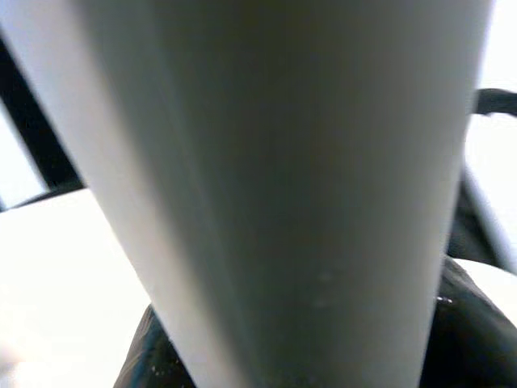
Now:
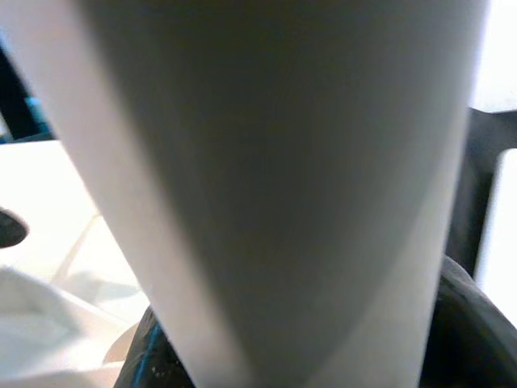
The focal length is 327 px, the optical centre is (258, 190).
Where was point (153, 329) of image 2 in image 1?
on the gripper
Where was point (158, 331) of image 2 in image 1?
on the gripper
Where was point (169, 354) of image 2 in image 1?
on the gripper
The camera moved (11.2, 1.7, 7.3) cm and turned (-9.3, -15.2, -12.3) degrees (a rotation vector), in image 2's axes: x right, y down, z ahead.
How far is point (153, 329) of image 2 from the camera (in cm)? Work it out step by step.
Same point in image 1: it moves with the camera, so can't triangulate
Estimated depth ~ 6.5 cm
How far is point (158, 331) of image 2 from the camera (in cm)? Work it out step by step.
Same point in image 1: it moves with the camera, so can't triangulate
Estimated depth ~ 6.4 cm
